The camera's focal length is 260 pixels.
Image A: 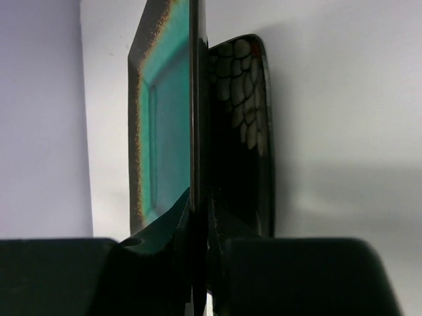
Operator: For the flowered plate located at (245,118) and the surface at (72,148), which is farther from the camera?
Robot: surface at (72,148)
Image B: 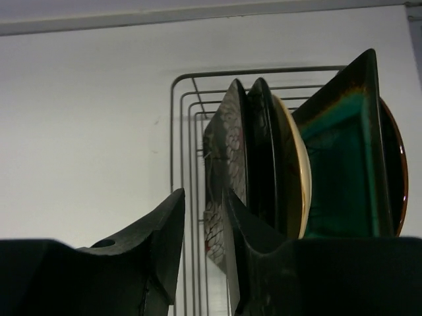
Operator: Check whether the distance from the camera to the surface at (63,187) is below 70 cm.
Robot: yes
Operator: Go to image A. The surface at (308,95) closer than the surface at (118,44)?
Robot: yes
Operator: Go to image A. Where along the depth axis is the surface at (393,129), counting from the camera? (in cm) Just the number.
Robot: 14.2
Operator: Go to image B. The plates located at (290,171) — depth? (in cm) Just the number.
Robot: 23.0
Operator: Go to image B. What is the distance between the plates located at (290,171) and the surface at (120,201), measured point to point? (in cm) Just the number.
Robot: 29.4
